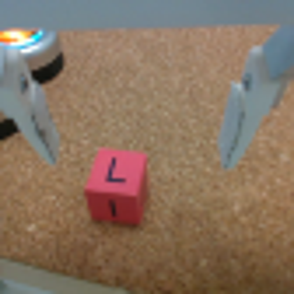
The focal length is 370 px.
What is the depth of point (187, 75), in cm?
35.3
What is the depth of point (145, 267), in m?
0.23
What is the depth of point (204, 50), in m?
0.38
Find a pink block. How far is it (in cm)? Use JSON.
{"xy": [117, 187], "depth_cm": 22.5}
